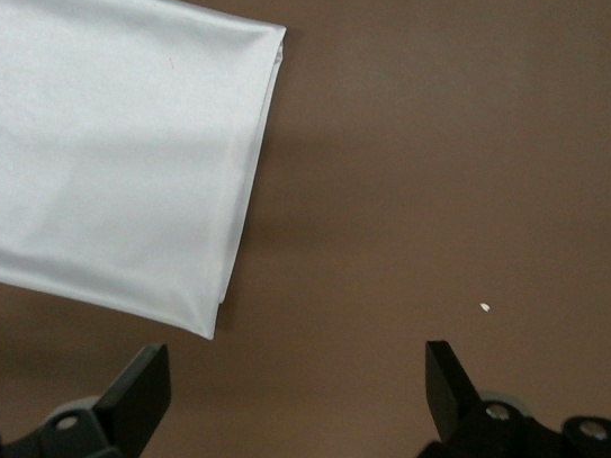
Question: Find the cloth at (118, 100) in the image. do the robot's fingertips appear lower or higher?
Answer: lower

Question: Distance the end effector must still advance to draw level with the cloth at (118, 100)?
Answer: 12.5 inches

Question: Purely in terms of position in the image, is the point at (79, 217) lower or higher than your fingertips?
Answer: higher

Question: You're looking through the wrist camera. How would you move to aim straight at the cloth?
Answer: 8.3 inches left, then 4.7 inches up

